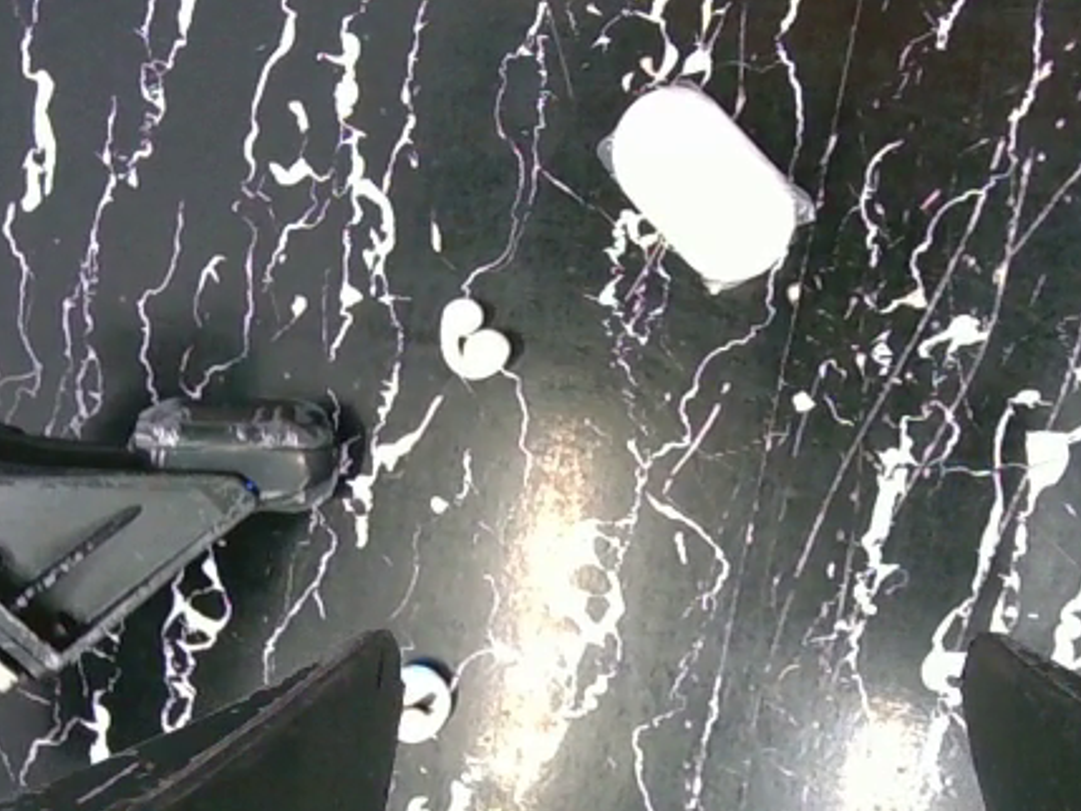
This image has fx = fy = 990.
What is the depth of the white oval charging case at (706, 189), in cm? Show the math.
True size ≈ 6.9 cm
Edge pixels: (626, 109), (779, 262)
Size in pixels = √((779 − 626)² + (262 − 109)²) = 216 px
Distance from the camera = focal length × true size ÷ size in pixels = 990 × 6.9 ÷ 216 = 31.6 cm
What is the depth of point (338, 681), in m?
0.12
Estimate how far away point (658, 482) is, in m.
0.34
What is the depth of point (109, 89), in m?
0.37
